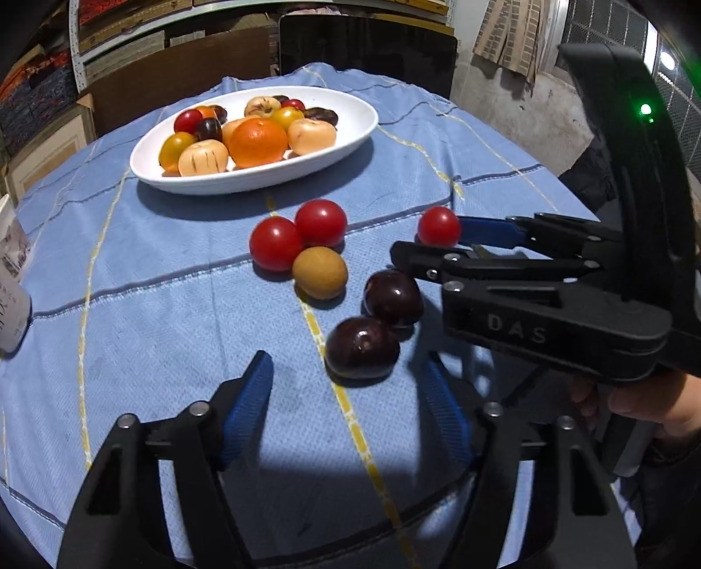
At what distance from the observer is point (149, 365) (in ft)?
0.370

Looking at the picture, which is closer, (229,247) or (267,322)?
(267,322)

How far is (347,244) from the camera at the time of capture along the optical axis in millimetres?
172

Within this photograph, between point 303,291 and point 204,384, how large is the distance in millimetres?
73

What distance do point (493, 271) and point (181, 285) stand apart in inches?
6.46

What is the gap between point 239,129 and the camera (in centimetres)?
17.0

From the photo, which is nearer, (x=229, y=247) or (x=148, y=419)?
(x=148, y=419)

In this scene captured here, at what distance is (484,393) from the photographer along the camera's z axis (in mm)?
120

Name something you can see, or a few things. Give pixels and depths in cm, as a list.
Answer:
- tan fruit [319, 272]: 12.9 cm
- white oval plate [350, 131]: 24.7 cm

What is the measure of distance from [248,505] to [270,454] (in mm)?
28

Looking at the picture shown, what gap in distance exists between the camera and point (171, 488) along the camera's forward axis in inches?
3.16

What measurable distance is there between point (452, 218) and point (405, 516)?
0.545 ft

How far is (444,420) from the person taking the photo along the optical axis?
0.082 meters

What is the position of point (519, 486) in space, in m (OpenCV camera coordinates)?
(0.090, 0.103, 0.089)

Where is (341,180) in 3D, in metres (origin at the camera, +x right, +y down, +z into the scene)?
(-0.004, -0.090, 0.211)

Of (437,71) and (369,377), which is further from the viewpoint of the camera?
(437,71)

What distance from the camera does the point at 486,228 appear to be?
0.152m

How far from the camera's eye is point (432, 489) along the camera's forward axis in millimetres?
93
